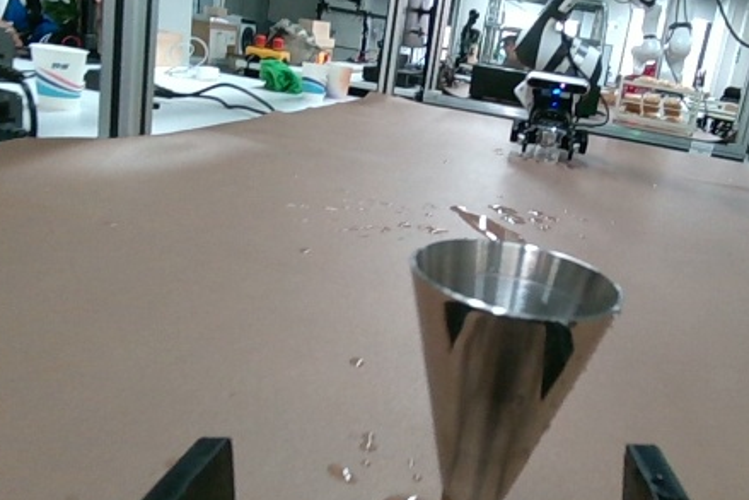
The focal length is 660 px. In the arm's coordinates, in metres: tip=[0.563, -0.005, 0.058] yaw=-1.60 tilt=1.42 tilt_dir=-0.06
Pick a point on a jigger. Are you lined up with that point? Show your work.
Jigger: pixel (509, 355)
Where the gripper would land if it went straight down: (429, 475)
Error right in the picture ~ 0.013 m
Error up in the picture ~ -0.019 m (measured parallel to the ground, though from here the point appears above the landing spot)
Picture right, in the arm's axes = (cos(yaw), sin(yaw)) = (cos(-1.60), sin(-1.60)) = (-0.029, -1.000)
Picture up, in the arm's axes = (-sin(yaw), cos(yaw)) = (1.000, -0.029)
Move = error right * picture right + error up * picture up = 0.013 * (-0.029, -1.000) + (-0.019) * (1.000, -0.029) = (-0.019, -0.012) m
Goal = tip + move = (0.563, -0.005) + (-0.019, -0.012) = (0.544, -0.017) m
Length of the move = sqrt((-0.019)**2 + (-0.012)**2) = 0.022 m
Lined up (within 0.02 m)? 0.022 >= 0.02, so no
